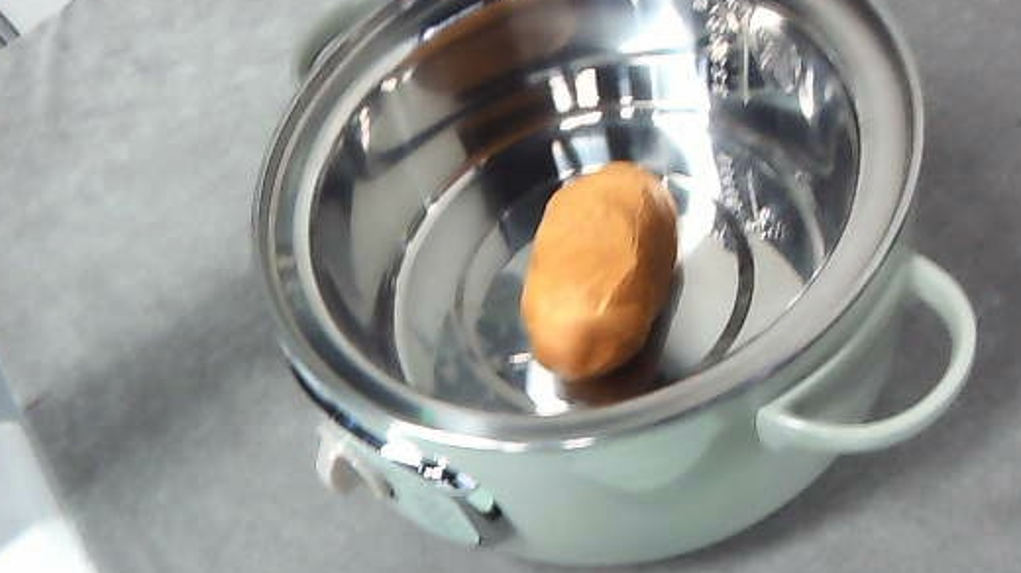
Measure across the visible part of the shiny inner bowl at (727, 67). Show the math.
Physical size ≈ 23.5 cm
Edges: (266, 243), (914, 93)
Apparent size = sqrt((914 - 266)^2 + (243 - 93)^2) = 665 px
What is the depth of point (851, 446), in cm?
26.2
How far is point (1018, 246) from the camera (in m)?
0.40
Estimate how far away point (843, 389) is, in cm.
28.3
